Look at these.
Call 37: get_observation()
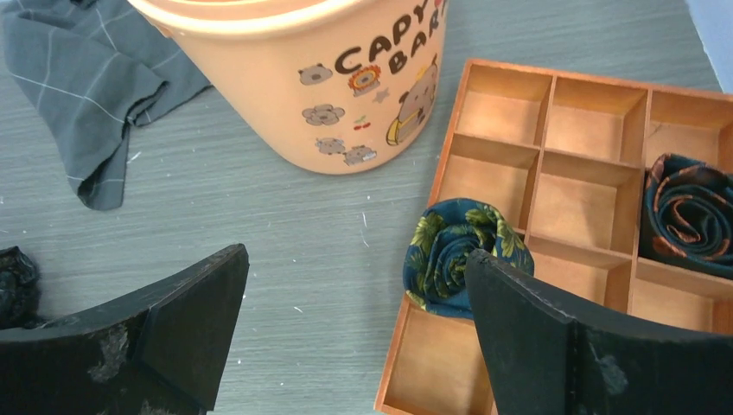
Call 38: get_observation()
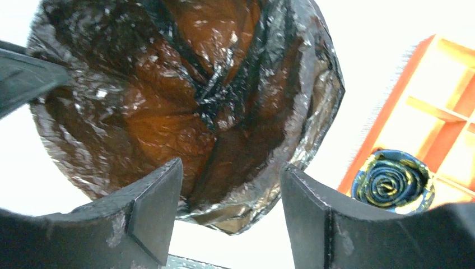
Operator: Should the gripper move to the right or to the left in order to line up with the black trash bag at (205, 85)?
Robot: left
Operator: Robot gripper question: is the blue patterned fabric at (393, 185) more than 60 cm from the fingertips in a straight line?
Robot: no
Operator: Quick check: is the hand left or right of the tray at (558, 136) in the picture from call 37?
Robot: left
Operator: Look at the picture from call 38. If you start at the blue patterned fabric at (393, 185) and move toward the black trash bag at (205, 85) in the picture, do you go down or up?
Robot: up
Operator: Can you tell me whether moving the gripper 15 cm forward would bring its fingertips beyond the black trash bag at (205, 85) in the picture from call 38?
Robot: no
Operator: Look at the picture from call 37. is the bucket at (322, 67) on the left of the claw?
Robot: yes
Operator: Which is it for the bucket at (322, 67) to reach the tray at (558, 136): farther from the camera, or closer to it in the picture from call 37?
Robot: farther
